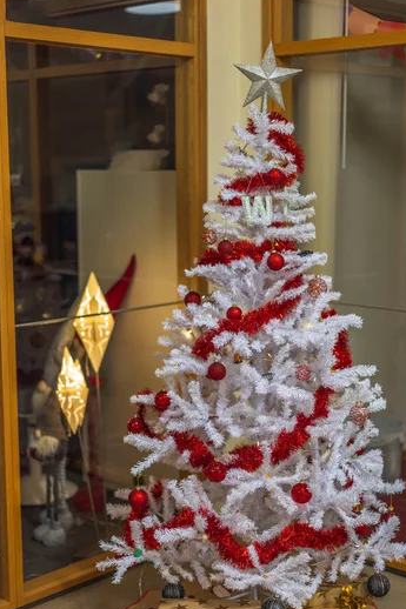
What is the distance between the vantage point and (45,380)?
4029 mm

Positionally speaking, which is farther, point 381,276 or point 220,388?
point 381,276

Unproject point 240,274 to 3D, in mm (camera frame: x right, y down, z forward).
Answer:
(135, -108, 3520)

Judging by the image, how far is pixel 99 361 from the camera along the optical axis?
4247mm

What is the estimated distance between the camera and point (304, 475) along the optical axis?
3446 millimetres

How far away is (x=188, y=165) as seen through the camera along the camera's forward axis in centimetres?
442

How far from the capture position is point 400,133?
411 centimetres

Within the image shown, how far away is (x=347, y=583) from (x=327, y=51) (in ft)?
7.13

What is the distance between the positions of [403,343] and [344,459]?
84 cm

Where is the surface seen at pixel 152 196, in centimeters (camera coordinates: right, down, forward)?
(-23, -48, 438)

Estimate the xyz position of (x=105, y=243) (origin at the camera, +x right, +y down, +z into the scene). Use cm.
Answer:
(-42, -26, 423)

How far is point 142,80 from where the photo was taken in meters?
4.23

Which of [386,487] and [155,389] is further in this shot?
[155,389]

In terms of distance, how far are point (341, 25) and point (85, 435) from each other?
206 centimetres

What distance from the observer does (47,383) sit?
404 centimetres

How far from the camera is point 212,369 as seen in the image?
3.41 metres

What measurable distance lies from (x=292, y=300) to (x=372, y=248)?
3.10ft

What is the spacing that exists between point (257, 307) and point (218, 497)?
28.8 inches

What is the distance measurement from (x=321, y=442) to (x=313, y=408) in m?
0.19

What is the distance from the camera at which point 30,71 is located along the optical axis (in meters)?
3.80
